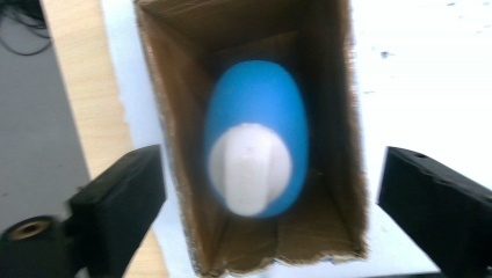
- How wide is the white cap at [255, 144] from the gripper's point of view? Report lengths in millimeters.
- Approximately 32 millimeters
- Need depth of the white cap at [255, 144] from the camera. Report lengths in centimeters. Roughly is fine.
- Approximately 9 centimeters
